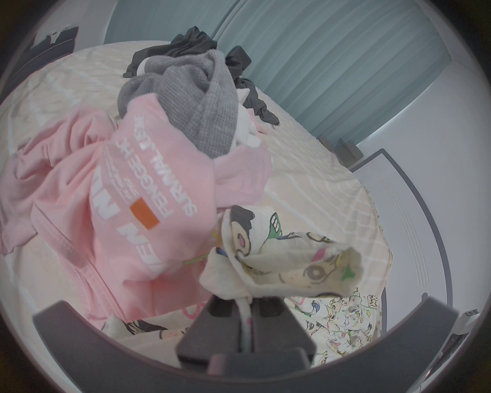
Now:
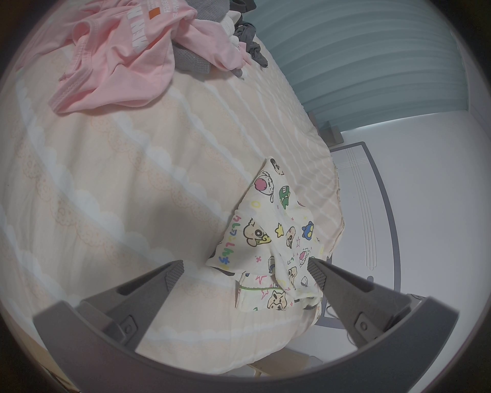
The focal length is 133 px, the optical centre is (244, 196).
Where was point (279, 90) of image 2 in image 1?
[295, 141]
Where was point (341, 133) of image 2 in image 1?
[357, 146]
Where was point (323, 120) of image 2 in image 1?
[335, 139]
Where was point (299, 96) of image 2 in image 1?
[306, 125]
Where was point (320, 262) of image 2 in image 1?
on the gripper
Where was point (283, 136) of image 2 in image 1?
[321, 206]
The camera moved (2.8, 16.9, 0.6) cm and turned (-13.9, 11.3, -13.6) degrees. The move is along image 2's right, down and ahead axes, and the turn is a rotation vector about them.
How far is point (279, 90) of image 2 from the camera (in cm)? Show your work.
In image 1: (295, 141)
Lens distortion: too large to triangulate
Depth by eye ~ 49.5 cm
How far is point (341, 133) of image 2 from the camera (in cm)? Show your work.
In image 1: (357, 146)
Lens distortion: too large to triangulate
Depth by eye ~ 121.0 cm
